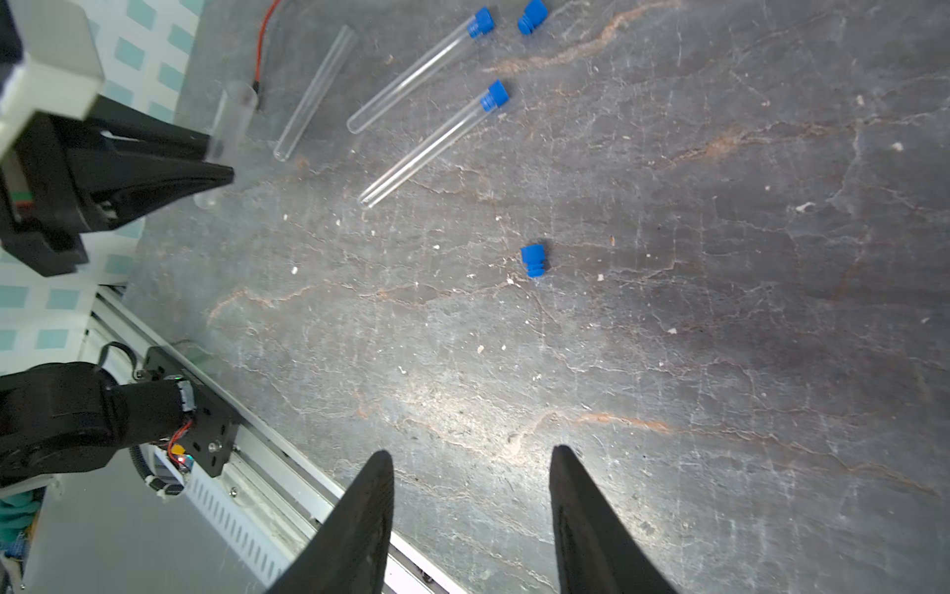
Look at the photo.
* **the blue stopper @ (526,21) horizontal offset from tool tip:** 4.4 cm to the right
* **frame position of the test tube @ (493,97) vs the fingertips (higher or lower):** higher
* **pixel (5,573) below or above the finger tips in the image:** below
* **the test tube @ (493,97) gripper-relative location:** 1.8 cm to the right, 9.6 cm up, 24.0 cm forward
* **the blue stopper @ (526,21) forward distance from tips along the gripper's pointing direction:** 26.0 cm
